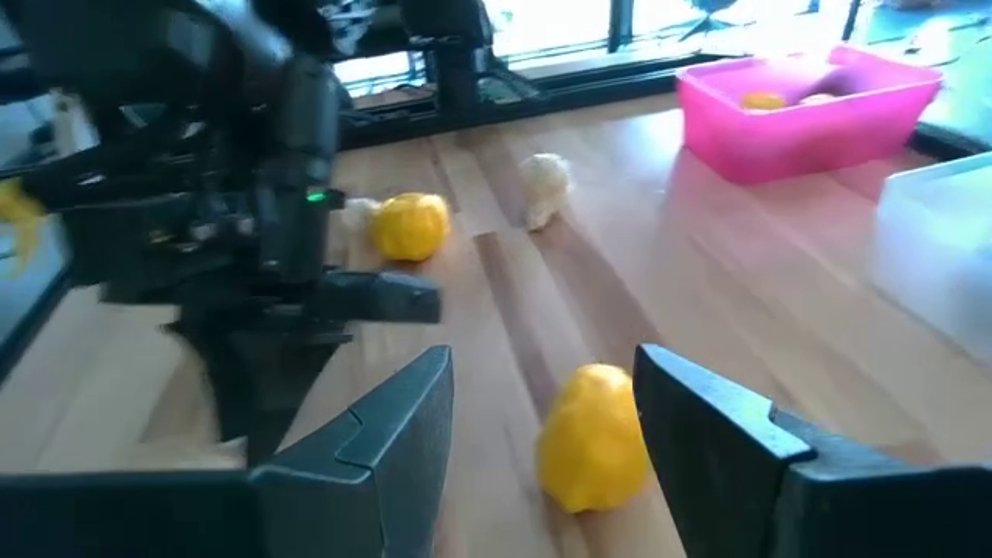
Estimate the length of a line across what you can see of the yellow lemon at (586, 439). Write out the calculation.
Actual size ≈ 5.7 cm
Opposite edges: (572, 375), (603, 509)
Size in the image = √((603 - 572)² + (509 - 375)²) = 138 px
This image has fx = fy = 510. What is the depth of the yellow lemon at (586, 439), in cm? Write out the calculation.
Depth = focal length · actual size / size in the image = 510 · 5.7 / 138 = 21.1 cm
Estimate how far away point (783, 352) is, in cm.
28.5
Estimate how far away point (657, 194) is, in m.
0.430
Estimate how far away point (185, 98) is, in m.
0.184
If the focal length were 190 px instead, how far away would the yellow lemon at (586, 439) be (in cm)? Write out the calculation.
Depth = focal length · actual size / size in the image = 190 · 5.7 / 138 = 7.8 cm
